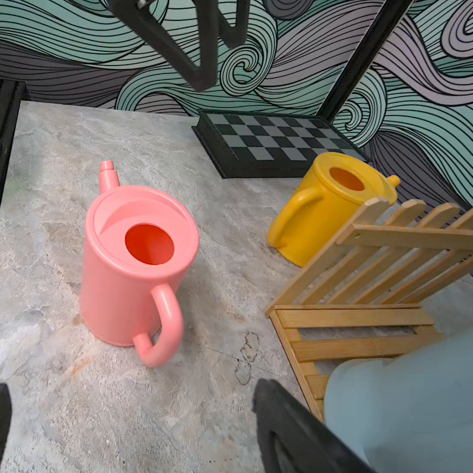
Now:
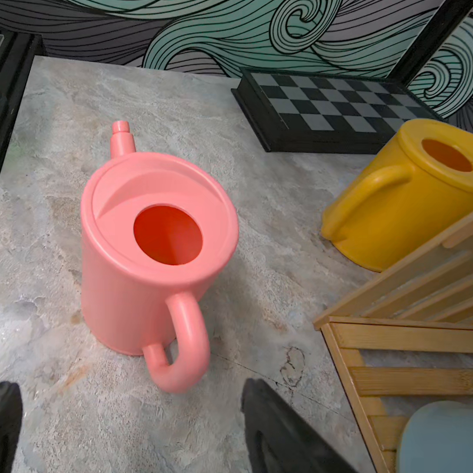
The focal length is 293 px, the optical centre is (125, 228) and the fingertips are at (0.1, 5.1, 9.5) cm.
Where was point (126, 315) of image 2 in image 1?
[121, 307]
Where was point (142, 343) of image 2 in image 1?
[132, 334]
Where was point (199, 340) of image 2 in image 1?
[176, 319]
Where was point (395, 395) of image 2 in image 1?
[324, 359]
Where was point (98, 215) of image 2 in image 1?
[99, 231]
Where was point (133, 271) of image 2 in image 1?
[127, 269]
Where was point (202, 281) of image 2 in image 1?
[176, 275]
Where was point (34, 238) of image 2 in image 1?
[35, 258]
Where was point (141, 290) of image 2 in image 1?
[133, 285]
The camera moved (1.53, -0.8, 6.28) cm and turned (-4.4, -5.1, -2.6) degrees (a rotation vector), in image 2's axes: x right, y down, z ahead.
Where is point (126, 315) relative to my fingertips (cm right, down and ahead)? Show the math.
Same point in image 1: (121, 307)
Lens distortion: small
Corrected for the turn = (121, 307) rotated by (4.4, 5.1, 2.6) degrees = (144, 284)
Parallax in y = 284 - 315 = -31 px
Pixels from centre = 284 - 228 = 56 px
Depth = (focal length × move down - pixels from centre × move ahead) / parallax = (293 × (-0.8) - 56 × 6.28) / (-31) = (-234.4 - 351.68) / (-31) = -586.08 / (-31) = 18.9 cm
Right of the camera ≈ 0.1 cm
Down from the camera ≈ 5.2 cm
Offset = (right, down, depth) - fingertips = (0.1, 5.2, 18.9) - (0.1, 5.1, 9.5) = (0.0, 0.1, 9.4) cm
Between the fingers? no
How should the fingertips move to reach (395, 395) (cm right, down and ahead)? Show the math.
Same point in image 1: (324, 359)
Lens distortion: small
Corrected for the turn = (324, 359) rotated by (4.4, 5.1, 2.6) degrees = (351, 350)
Parallax in y = 350 - 395 = -45 px
Pixels from centre = 350 - 228 = 122 px
Depth = (focal length × move down - pixels from centre × move ahead) / parallax = (293 × (-0.8) - 122 × 6.28) / (-45) = (-234.4 - 766.16) / (-45) = -1000.56 / (-45) = 22.2 cm
Right of the camera ≈ 20.5 cm
Down from the camera ≈ 11.9 cm
Offset = (right, down, depth) - fingertips = (20.5, 11.9, 22.2) - (0.1, 5.1, 9.5) = (20.4, 6.8, 12.7) cm
Between the fingers? no
